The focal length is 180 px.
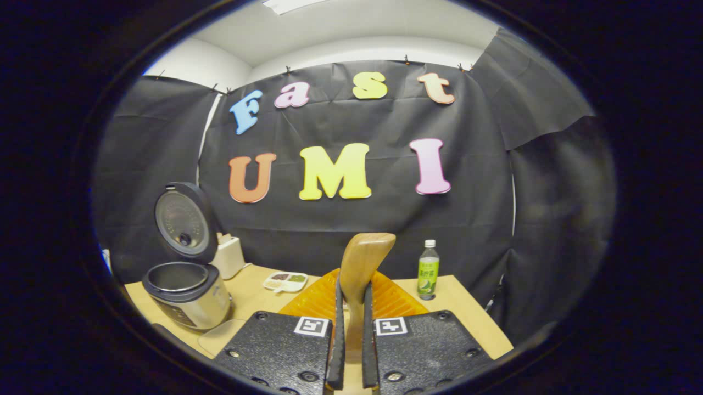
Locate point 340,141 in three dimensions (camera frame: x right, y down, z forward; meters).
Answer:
(-0.055, -0.339, 0.827)

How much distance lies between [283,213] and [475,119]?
3.828 ft

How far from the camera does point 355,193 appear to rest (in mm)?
806

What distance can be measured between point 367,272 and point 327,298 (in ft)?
0.100

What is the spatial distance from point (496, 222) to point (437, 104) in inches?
29.65

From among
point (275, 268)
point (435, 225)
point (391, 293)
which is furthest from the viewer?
point (275, 268)

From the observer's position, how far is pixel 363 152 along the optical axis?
811 mm

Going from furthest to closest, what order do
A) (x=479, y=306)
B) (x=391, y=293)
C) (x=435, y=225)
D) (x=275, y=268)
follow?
(x=275, y=268), (x=435, y=225), (x=479, y=306), (x=391, y=293)

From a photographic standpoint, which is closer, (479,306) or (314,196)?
(479,306)

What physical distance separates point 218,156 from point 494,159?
156.5cm

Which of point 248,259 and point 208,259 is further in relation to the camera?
point 248,259

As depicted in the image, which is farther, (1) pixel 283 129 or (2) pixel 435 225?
(1) pixel 283 129

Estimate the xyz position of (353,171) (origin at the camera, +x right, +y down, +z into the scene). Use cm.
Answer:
(1.0, -15.6, 81.3)

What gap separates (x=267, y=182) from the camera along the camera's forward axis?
84.1 cm

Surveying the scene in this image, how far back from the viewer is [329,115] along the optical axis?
0.821m

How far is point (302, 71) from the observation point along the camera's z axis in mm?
812

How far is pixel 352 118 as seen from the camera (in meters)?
0.811

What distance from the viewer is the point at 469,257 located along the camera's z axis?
0.653 m

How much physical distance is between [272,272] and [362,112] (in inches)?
38.62

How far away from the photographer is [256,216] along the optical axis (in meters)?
0.821

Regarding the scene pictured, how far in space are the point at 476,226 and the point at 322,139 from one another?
89.9 cm

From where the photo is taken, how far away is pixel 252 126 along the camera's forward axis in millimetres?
850

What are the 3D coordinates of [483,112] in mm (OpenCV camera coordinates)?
(735, -567, 648)
